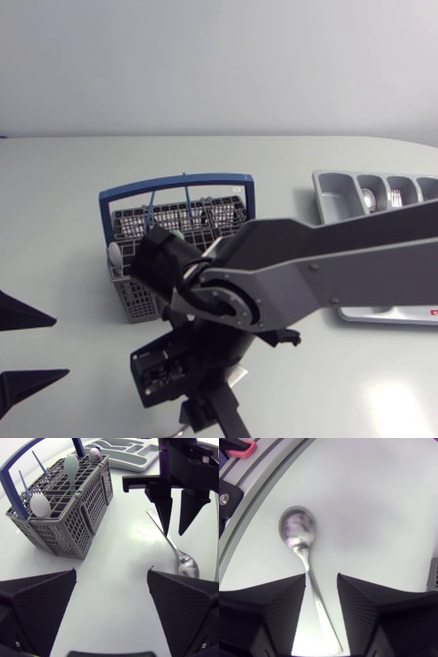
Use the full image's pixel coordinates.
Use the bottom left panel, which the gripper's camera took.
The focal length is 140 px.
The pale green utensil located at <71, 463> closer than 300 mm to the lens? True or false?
True
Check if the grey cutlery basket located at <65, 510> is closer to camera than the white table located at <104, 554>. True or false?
True
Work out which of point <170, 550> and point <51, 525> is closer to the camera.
Point <51, 525>
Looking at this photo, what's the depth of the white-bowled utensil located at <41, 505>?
160 mm
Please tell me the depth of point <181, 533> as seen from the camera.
208 mm
